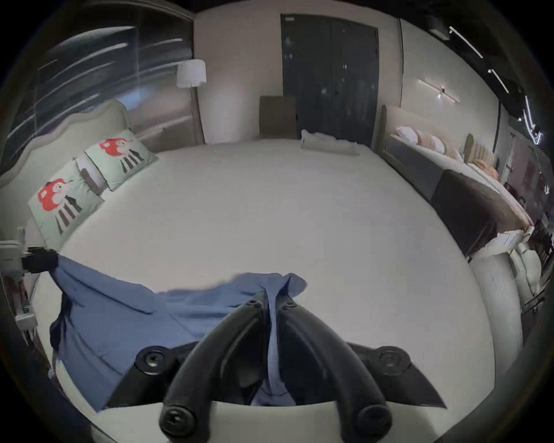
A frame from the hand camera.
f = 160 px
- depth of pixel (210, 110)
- ~204.4 cm.
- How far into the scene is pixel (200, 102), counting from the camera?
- ~194.4 cm.
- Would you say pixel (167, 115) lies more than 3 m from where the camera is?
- No.
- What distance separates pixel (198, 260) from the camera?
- ~28.6 cm.
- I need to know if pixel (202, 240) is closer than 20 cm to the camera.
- No.
